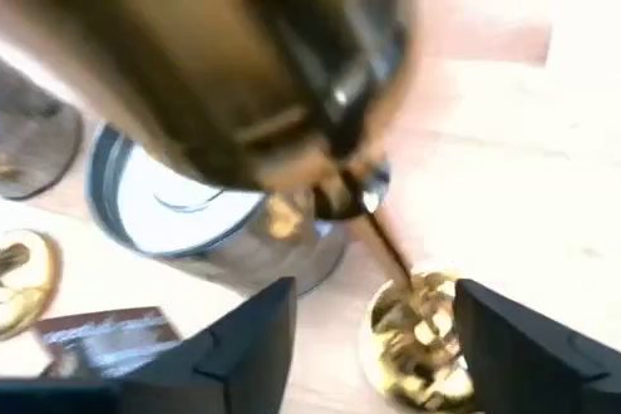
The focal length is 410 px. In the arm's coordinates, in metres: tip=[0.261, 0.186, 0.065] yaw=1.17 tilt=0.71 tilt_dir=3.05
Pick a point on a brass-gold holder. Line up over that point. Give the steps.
Brass-gold holder: at (425, 345)
Where the gripper would land: (409, 317)
Error right in the picture ≈ 0.006 m
Error up in the picture ≈ -0.013 m
Picture right, in the arm's axes = (cos(yaw), sin(yaw)) = (cos(1.17), sin(1.17)) = (0.390, 0.921)
Picture up, in the arm's axes = (-sin(yaw), cos(yaw)) = (-0.921, 0.390)
Move = error right × picture right + error up × picture up = 0.006 × (0.390, 0.921) + (-0.013) × (-0.921, 0.390) = (0.014, 0.000) m
Target = tip + move = (0.261, 0.186) + (0.014, 0.000) = (0.275, 0.186) m
Length of the move = √(0.014² + 0.000²) = 0.014 m
Lined up to begin with (within 0.02 m)? 0.014 < 0.02, so yes
